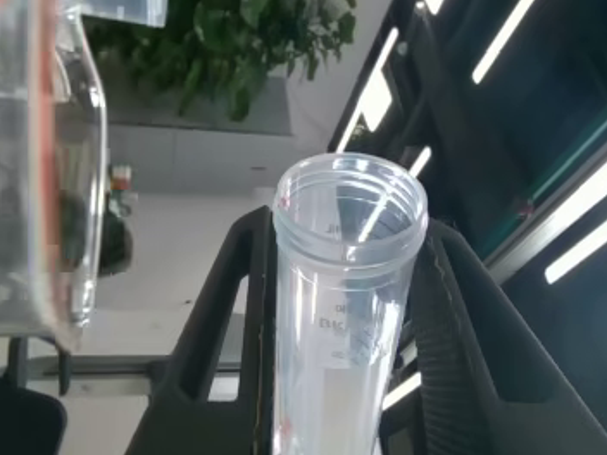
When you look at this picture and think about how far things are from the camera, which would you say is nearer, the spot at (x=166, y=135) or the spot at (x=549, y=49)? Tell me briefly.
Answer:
The spot at (x=166, y=135) is nearer.
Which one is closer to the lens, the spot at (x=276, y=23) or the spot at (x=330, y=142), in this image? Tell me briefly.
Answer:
Closer: the spot at (x=276, y=23)
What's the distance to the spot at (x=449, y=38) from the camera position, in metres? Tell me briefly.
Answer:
Its depth is about 4.90 meters.
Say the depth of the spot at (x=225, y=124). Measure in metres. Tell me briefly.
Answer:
Close to 3.34 meters.
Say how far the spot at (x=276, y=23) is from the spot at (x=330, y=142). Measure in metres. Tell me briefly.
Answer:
Around 1.29 meters, point to point.
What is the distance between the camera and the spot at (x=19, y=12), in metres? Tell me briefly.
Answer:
Around 0.27 meters.
